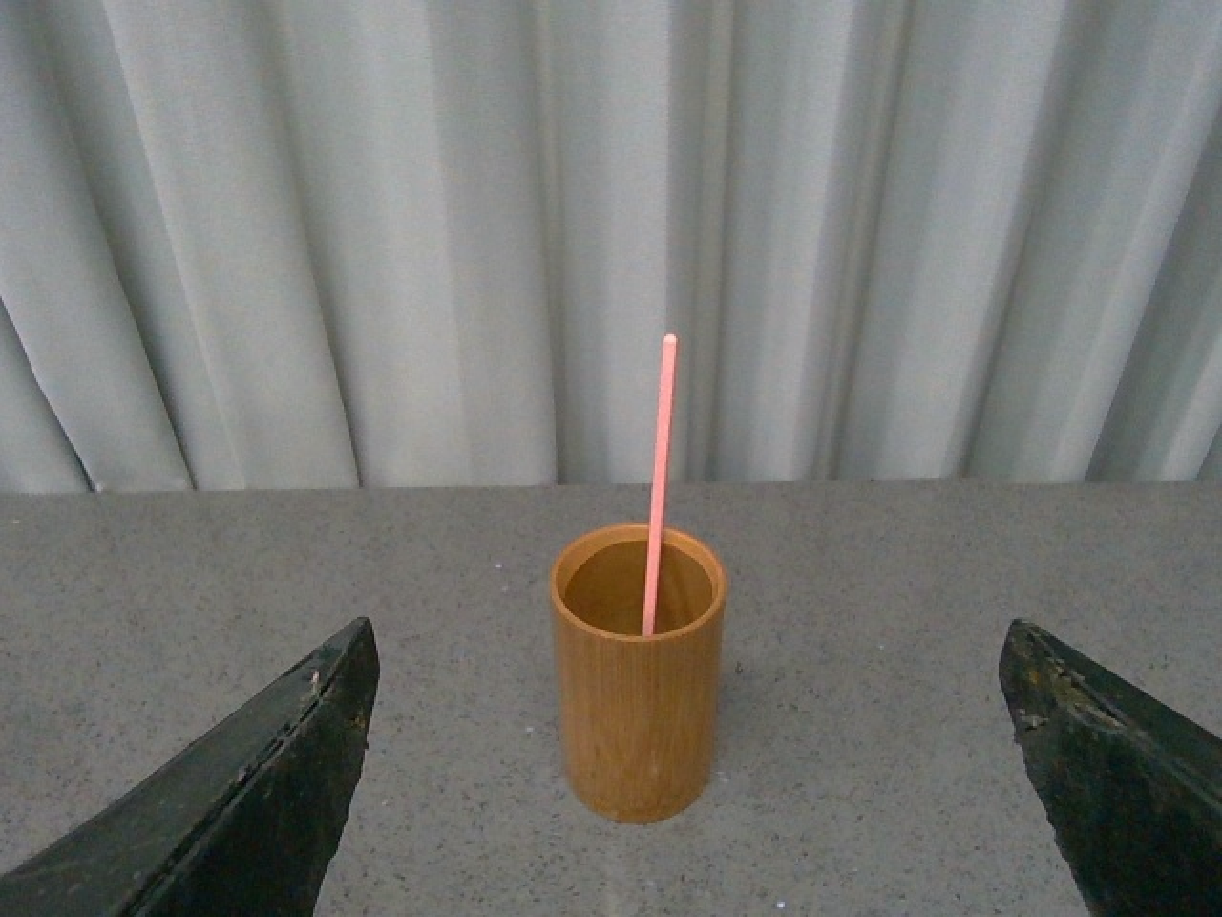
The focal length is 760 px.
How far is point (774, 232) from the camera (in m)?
0.576
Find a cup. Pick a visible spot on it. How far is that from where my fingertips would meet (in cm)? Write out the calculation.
Where the fingertips would meet: at (671, 638), depth ~ 10.0 cm
Cup: at (638, 696), depth ~ 32.7 cm
Ahead = object depth - fingertip depth = 32.7 - 10.0 = 22.7 cm
Right of the fingertips ~ 0.4 cm
Down from the fingertips ~ 7.6 cm
Total distance = sqrt(ahead**2 + right**2 + down**2) = sqrt(22.7**2 + 0.4**2 + 7.6**2) = 23.9 cm
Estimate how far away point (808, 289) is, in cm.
58.0
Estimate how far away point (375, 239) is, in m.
0.552
